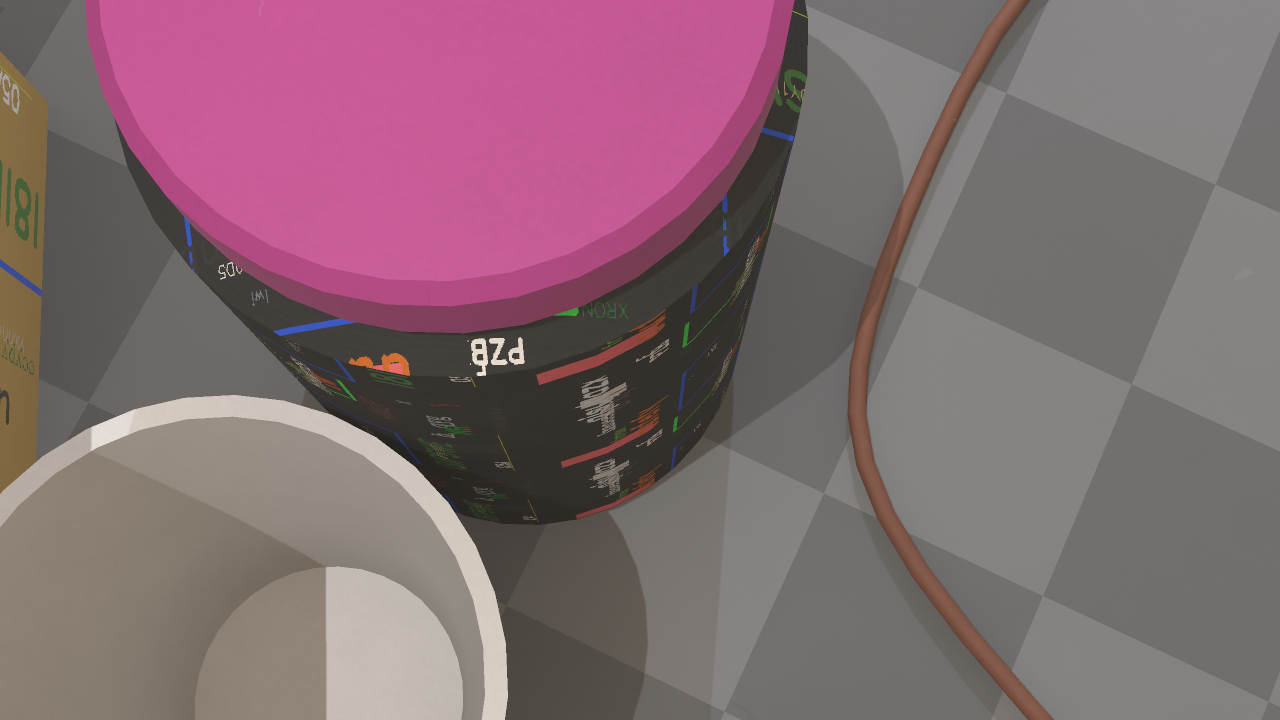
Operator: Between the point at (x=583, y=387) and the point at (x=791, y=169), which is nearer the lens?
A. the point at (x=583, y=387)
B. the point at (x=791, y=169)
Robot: A. the point at (x=583, y=387)
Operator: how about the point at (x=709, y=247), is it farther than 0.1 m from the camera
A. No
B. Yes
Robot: B. Yes
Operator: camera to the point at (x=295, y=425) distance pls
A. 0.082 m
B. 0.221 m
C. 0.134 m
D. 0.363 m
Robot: B. 0.221 m
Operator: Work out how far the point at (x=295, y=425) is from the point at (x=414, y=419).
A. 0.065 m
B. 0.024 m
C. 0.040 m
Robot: B. 0.024 m
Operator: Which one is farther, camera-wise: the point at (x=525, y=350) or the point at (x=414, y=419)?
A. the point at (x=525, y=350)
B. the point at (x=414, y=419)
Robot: B. the point at (x=414, y=419)
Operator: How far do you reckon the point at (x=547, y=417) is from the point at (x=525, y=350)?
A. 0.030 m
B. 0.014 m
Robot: A. 0.030 m
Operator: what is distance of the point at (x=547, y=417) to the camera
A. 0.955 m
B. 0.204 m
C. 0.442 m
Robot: B. 0.204 m
